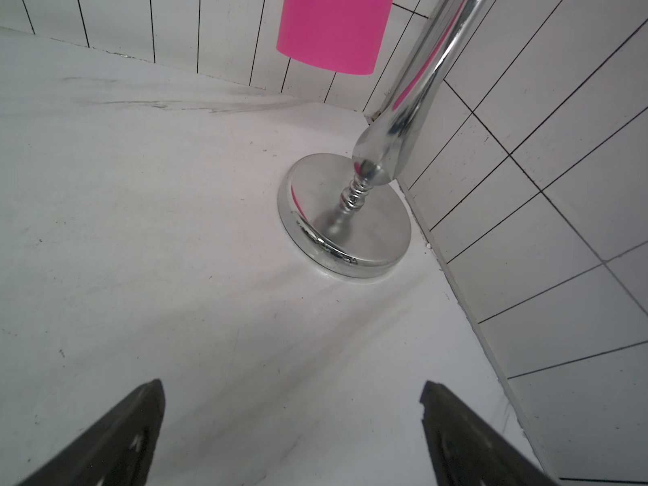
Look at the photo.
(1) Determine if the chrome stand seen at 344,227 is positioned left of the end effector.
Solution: nope
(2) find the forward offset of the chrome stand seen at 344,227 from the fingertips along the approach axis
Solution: 17.7 cm
